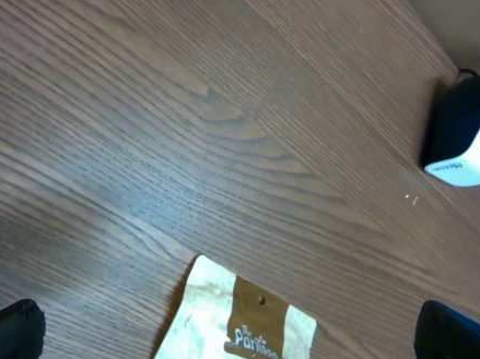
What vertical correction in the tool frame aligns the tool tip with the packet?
down: 17.7 centimeters

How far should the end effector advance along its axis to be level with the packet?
15.4 centimeters

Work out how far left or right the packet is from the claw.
right: 1.3 centimeters

